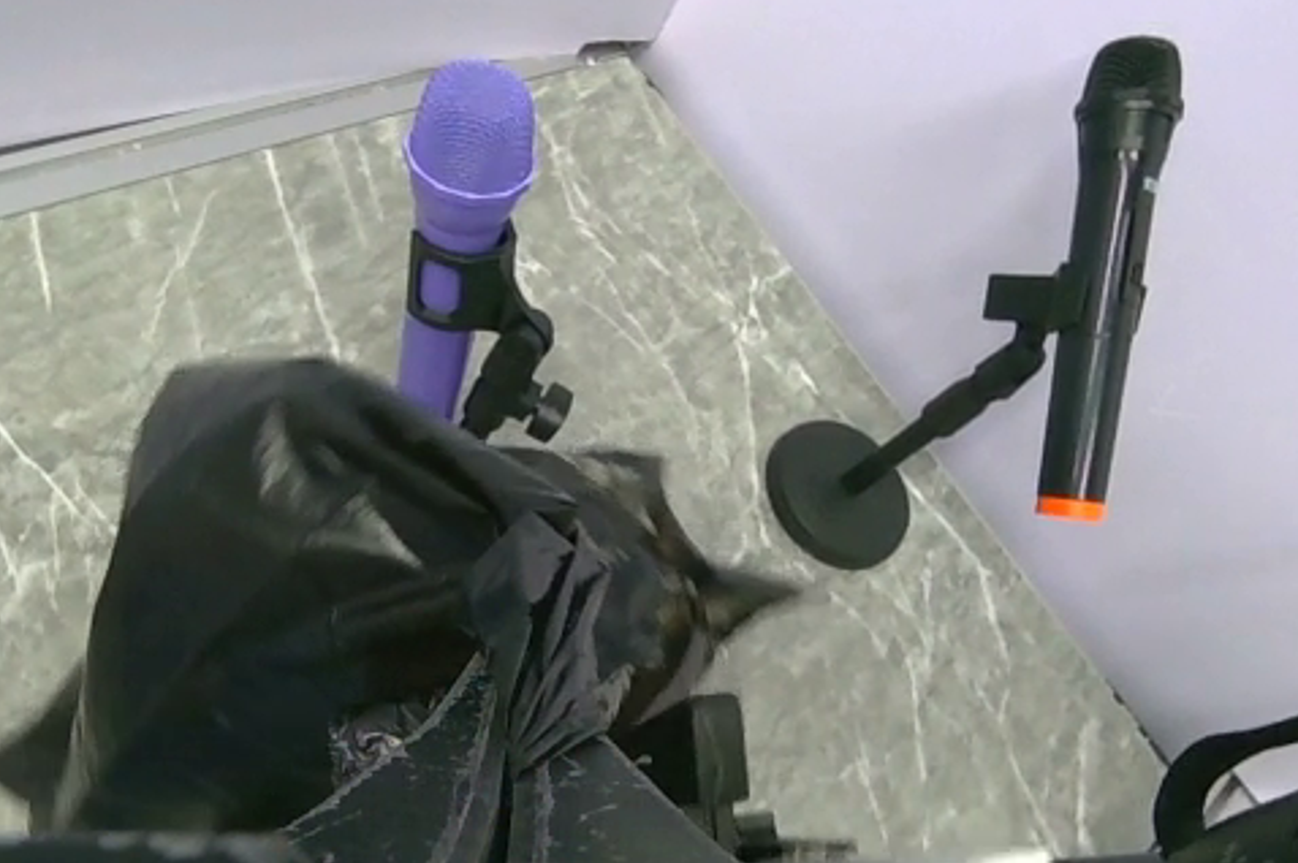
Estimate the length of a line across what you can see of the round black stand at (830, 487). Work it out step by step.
Real size: about 10.7 cm
Endpoints: (791, 433), (883, 560)
Size in pixels = sqrt((883 - 791)^2 + (560 - 433)^2) = 157 px
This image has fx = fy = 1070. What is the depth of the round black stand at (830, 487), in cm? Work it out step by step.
Depth = focal length * real size / size in pixels = 1070 * 10.7 / 157 = 72.9 cm
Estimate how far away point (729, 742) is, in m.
0.200
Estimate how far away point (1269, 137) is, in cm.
58.6
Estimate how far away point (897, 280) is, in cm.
80.4
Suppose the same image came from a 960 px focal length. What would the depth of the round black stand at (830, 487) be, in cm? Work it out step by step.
Depth = focal length * real size / size in pixels = 960 * 10.7 / 157 = 65.4 cm
